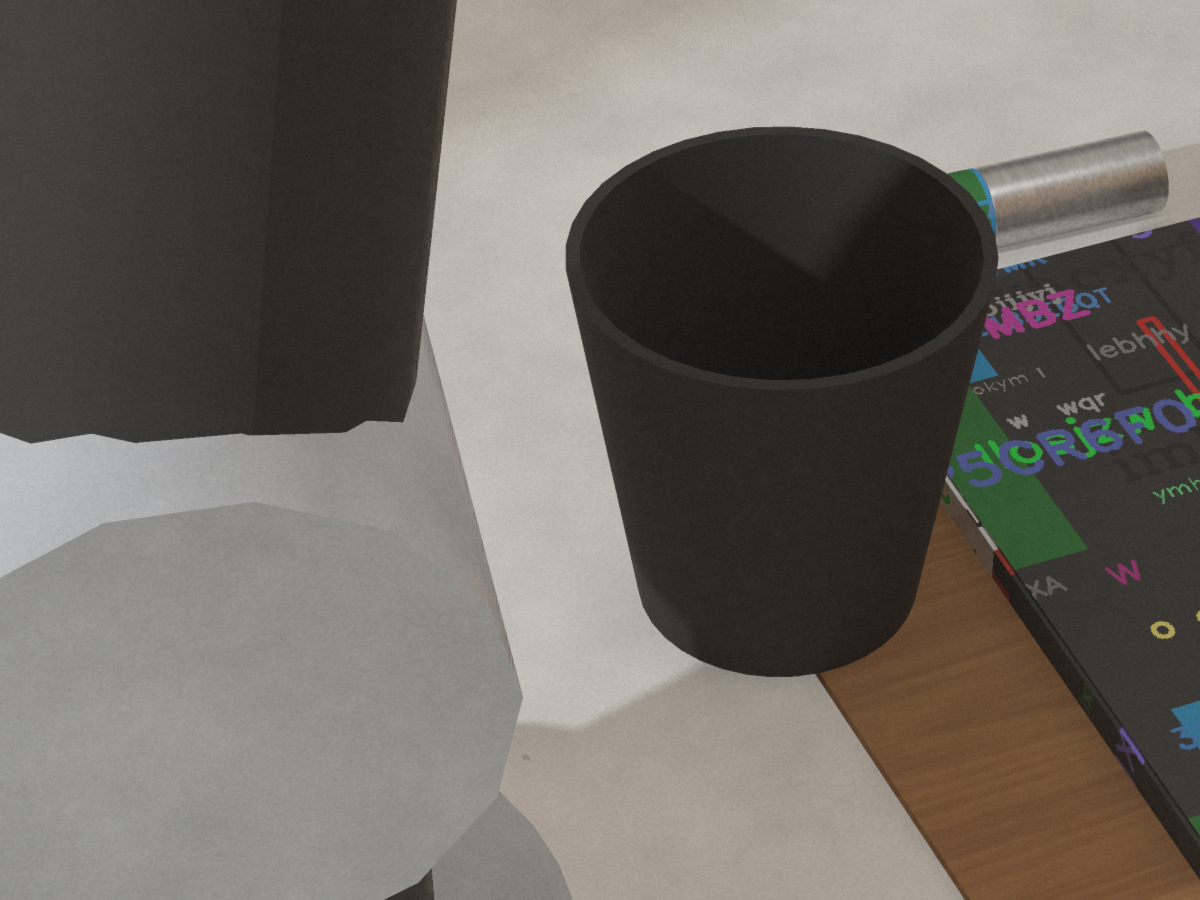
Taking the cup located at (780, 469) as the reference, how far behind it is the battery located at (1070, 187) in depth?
about 16 centimeters
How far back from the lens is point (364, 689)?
about 52 centimeters
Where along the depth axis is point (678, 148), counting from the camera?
about 72 centimeters
